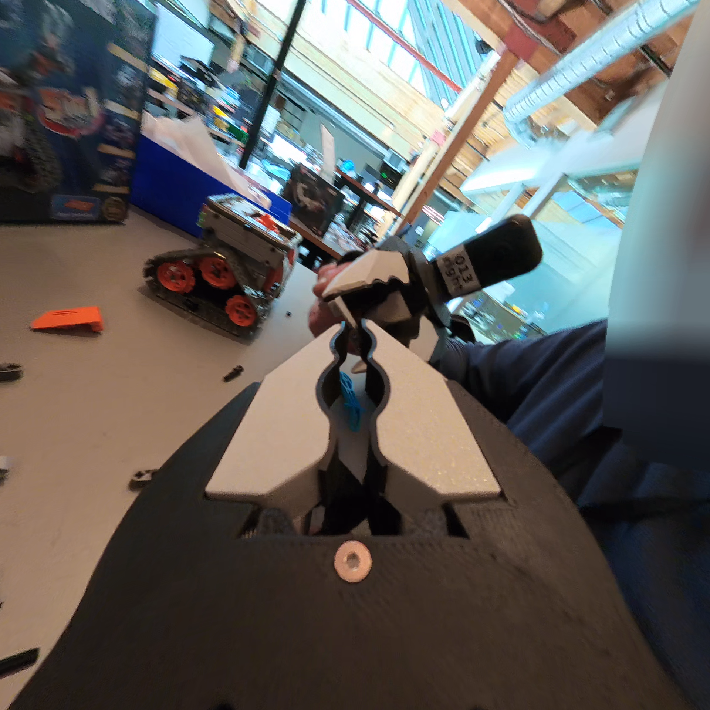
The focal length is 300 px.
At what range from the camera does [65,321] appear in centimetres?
22.7

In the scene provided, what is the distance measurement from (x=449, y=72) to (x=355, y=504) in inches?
252.67

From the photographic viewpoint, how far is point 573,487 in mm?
256

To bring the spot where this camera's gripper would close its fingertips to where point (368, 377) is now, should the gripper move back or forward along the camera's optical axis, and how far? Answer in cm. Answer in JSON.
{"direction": "back", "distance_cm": 4.6}

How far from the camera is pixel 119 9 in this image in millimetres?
275

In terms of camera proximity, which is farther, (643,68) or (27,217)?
(643,68)

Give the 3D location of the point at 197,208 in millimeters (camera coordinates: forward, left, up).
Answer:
(467, 247, 230)

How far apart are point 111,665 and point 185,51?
6.638m

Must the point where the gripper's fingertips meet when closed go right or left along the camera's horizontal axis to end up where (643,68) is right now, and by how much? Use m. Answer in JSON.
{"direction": "right", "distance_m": 2.860}

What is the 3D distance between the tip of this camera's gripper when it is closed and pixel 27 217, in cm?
37.5

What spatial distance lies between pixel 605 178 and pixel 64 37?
456.6 cm

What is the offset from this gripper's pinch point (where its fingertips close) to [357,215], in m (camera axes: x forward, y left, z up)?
(2.553, -0.022, 1.255)

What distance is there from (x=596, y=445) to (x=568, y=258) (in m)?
4.307

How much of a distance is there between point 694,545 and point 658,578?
0.100 ft

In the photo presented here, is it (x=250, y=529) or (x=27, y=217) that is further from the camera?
(x=27, y=217)

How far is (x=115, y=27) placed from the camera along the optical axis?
0.279 meters

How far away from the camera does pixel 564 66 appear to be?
8.246ft

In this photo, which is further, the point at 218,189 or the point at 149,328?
the point at 218,189

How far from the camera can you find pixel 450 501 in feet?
0.204

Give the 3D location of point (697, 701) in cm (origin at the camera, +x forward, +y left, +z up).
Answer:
(14.8, -17.0, -17.2)

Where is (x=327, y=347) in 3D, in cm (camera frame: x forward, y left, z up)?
(11.2, 1.0, 0.3)

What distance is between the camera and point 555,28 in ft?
9.750

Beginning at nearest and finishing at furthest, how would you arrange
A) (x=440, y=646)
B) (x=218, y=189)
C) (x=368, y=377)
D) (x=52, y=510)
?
(x=440, y=646)
(x=368, y=377)
(x=52, y=510)
(x=218, y=189)

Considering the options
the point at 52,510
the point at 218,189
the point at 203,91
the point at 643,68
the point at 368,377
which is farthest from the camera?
the point at 643,68

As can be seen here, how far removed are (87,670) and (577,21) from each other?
4880mm

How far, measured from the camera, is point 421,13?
162.06 inches

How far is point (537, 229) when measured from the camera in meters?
3.972
